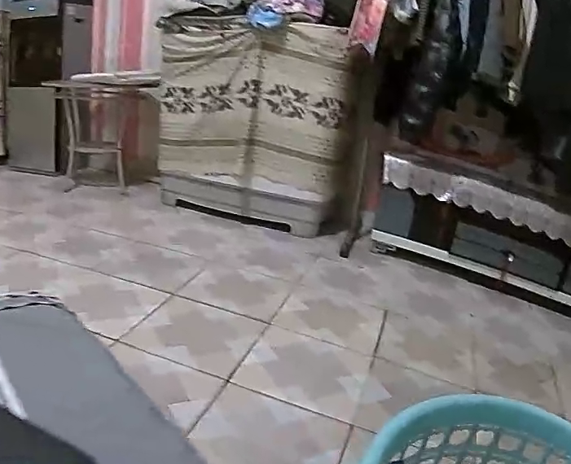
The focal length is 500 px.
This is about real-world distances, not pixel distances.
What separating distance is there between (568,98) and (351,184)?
104.7cm

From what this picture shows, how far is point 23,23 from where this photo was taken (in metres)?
2.355

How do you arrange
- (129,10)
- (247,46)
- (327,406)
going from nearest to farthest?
(327,406)
(247,46)
(129,10)

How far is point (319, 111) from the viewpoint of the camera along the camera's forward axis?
1.934 m

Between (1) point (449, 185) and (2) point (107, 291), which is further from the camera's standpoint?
(1) point (449, 185)

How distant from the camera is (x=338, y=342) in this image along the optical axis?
53.51 inches

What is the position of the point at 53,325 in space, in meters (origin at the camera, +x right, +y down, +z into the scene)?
(-0.179, 0.070, 0.357)

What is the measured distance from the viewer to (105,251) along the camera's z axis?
168.0 centimetres

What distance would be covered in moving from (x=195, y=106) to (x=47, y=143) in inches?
39.84

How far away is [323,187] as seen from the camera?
6.781 feet

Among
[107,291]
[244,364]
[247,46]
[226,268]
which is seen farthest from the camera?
[247,46]

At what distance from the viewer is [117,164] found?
2.345m

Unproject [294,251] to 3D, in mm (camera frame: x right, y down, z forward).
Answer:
(34, 75, 1934)

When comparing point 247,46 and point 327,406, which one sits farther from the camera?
point 247,46

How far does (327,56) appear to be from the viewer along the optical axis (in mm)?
1863

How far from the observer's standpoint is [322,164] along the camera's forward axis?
2015mm

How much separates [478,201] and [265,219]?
885 mm

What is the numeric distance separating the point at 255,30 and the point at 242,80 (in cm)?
21.6

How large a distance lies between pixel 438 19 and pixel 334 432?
57.09 inches

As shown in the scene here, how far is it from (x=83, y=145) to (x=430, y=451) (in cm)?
242.3

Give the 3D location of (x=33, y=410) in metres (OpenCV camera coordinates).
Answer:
(-0.154, 0.108, 0.268)

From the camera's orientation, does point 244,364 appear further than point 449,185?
No

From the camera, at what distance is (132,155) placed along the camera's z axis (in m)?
2.520
